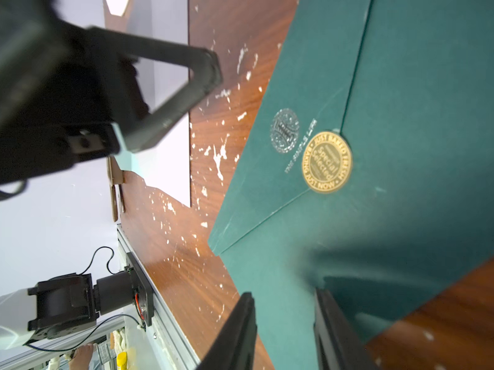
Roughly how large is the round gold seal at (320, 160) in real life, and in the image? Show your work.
Actual span ≈ 2.6 cm
Opposite edges: (302, 156), (351, 168)
Span in pixels = √((351 - 302)² + (168 - 156)²) = 50 px
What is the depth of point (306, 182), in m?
0.107
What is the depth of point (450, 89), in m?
0.065
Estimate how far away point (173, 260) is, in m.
0.276
